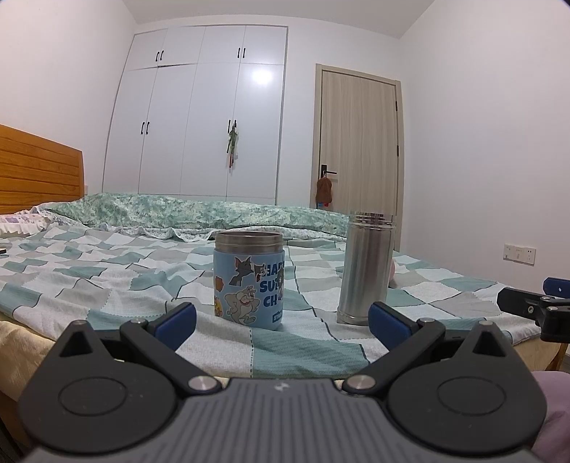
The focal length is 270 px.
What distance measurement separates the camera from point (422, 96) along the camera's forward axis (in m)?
2.106

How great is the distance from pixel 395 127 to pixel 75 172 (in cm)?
295.5

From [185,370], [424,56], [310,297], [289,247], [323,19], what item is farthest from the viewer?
[323,19]

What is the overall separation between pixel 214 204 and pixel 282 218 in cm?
35.2

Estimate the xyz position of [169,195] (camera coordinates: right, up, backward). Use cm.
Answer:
(-105.1, 33.3, -229.6)

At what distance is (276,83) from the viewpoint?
2.313 meters

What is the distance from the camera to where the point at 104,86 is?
193.4 cm

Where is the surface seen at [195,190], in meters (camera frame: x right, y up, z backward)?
(-0.792, 0.371, -2.313)

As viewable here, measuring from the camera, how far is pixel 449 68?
161.9cm

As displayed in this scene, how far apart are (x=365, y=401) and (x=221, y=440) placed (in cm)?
3.4

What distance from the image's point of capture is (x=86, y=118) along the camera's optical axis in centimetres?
177.8

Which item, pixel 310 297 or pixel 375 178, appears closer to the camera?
pixel 310 297

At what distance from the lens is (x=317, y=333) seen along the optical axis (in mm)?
296

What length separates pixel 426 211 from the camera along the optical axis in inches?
83.88

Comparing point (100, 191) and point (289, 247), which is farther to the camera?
point (100, 191)

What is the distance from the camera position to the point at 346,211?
8.013ft

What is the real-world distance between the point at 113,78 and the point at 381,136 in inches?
110.53
